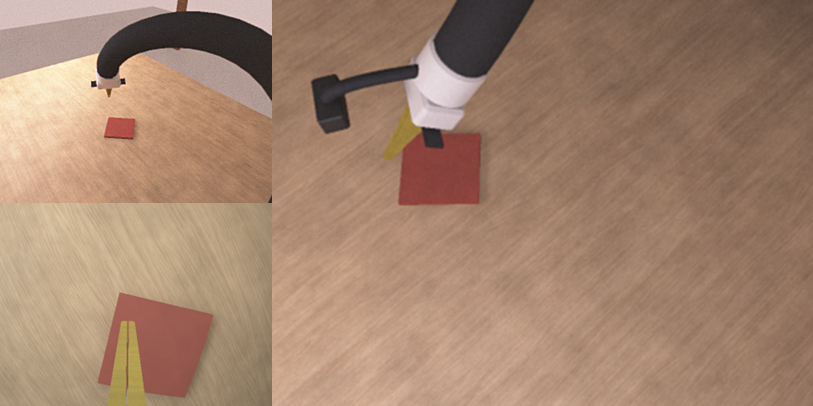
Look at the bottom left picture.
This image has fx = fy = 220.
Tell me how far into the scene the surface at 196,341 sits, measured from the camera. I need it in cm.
22.4
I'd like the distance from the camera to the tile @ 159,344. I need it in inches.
8.7
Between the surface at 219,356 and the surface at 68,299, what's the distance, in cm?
18.2
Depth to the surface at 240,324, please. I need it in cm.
23.4
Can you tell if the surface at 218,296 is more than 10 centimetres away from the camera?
yep
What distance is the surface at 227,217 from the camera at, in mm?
214
